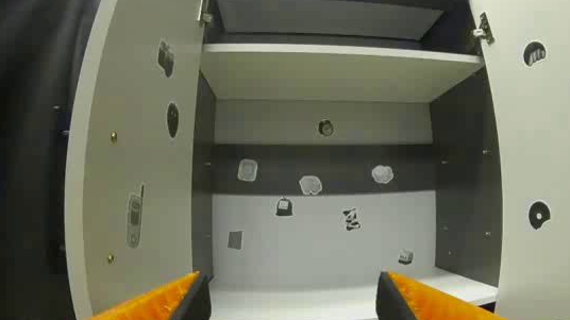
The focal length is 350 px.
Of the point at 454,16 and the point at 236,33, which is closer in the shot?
the point at 454,16

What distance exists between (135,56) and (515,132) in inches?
18.72

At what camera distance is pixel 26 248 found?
0.526m

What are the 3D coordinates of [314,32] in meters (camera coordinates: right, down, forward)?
(0.064, -0.319, 0.701)

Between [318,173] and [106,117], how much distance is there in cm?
52.6

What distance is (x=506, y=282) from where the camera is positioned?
0.400 meters

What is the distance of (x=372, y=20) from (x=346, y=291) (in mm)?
610

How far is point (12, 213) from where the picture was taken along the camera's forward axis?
51.0 cm

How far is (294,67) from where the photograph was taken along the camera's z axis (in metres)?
0.531

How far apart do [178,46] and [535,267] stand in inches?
21.56

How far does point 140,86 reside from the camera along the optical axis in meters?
0.257

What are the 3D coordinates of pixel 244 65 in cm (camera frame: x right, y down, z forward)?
(-6.7, -17.2, 52.5)

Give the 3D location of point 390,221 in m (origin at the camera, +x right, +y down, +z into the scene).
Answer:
(0.222, 0.152, 0.686)

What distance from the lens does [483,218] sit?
0.496 metres

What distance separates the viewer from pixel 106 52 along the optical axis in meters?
0.193

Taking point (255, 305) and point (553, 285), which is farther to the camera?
point (255, 305)

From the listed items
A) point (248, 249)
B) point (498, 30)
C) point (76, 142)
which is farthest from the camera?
point (248, 249)

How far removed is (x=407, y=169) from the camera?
693 mm

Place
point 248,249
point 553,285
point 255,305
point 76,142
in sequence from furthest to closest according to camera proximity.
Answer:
point 248,249 → point 255,305 → point 553,285 → point 76,142

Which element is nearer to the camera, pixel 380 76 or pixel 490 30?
pixel 490 30

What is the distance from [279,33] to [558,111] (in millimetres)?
591

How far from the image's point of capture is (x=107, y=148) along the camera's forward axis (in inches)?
8.13

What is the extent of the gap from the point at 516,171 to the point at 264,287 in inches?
19.83
